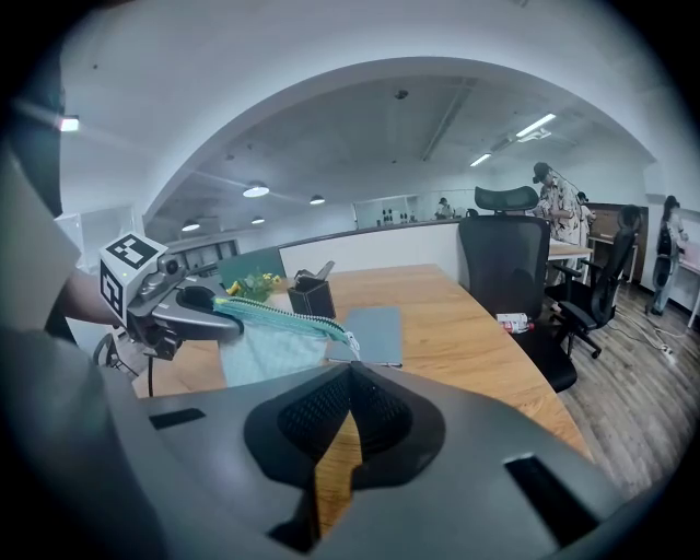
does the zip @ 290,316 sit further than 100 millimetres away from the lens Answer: Yes.
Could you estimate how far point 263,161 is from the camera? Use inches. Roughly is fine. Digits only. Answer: 117
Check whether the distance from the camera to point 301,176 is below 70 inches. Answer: No.
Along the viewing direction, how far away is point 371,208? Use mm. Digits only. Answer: 4804
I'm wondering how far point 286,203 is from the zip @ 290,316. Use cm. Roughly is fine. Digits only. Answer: 544
